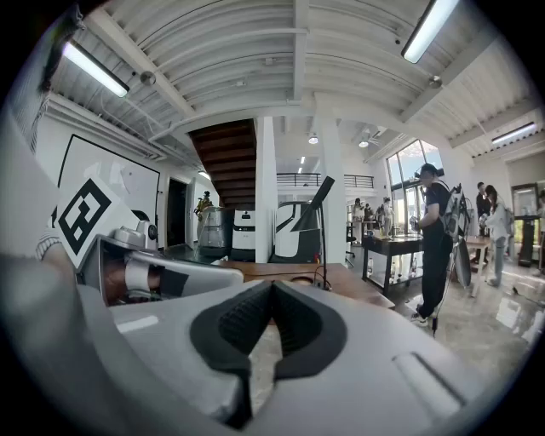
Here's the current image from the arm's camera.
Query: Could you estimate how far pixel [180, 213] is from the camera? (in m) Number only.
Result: 3.60
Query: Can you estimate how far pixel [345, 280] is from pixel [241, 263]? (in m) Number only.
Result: 0.75
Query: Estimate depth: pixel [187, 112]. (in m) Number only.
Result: 1.49
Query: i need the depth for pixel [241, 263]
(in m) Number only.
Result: 0.98
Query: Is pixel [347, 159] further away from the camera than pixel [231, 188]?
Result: Yes
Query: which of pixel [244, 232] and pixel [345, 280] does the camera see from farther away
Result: pixel [244, 232]
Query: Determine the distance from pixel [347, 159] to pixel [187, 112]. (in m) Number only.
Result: 8.07
